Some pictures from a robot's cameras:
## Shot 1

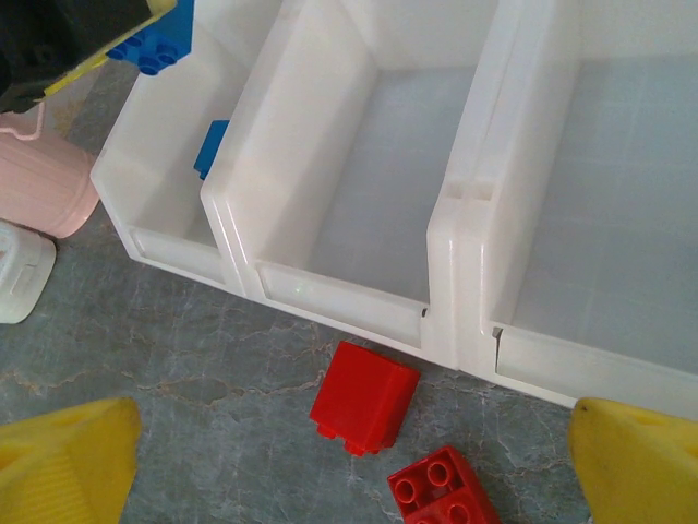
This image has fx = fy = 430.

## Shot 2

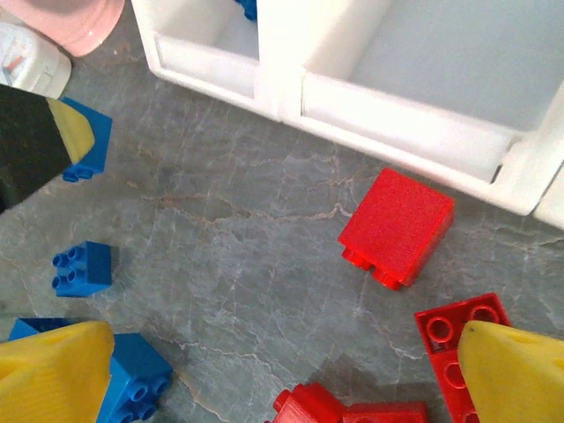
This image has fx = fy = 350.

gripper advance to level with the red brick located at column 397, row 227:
0.053 m
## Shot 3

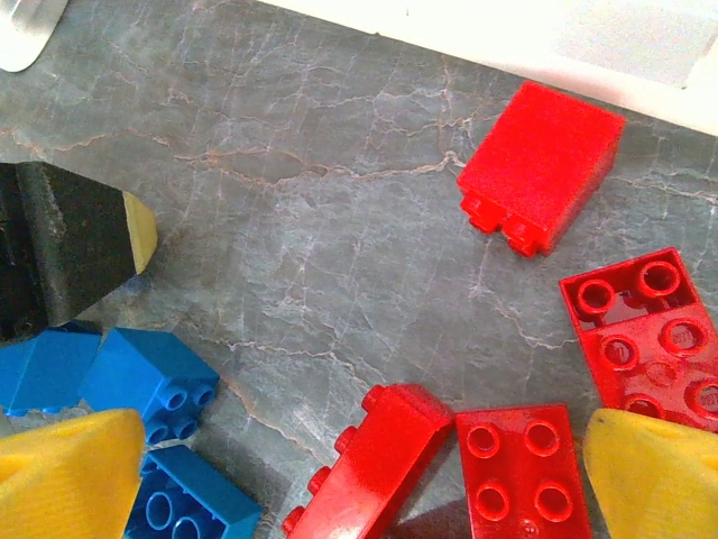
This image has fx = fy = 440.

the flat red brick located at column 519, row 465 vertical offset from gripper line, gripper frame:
down: 0.031 m
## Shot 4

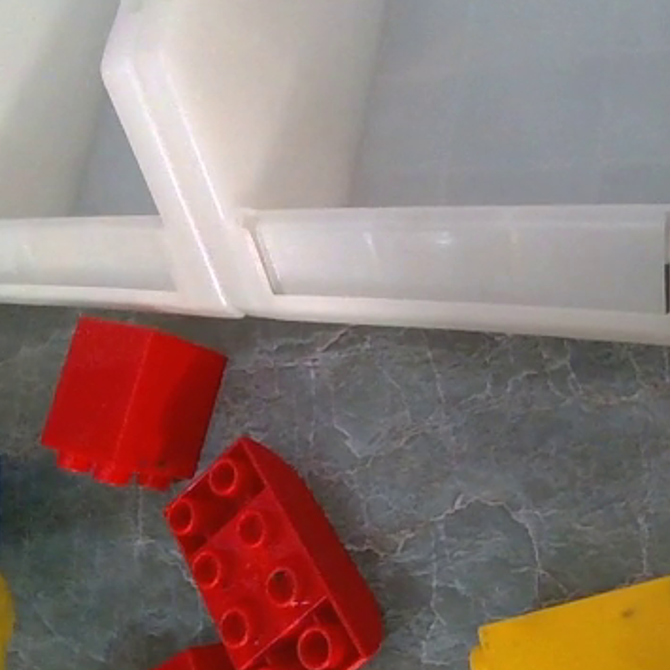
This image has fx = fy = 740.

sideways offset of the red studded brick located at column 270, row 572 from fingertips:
left: 0.026 m
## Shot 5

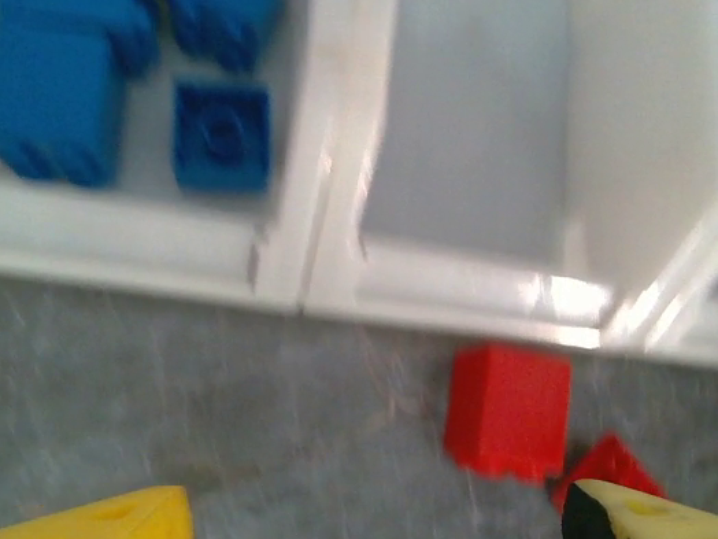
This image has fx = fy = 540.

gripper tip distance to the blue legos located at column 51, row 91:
0.154 m
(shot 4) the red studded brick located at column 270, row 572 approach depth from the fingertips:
0.061 m
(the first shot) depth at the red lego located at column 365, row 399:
0.185 m
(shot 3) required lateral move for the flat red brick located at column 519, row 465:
right
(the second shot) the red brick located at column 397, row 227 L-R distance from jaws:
right: 0.045 m
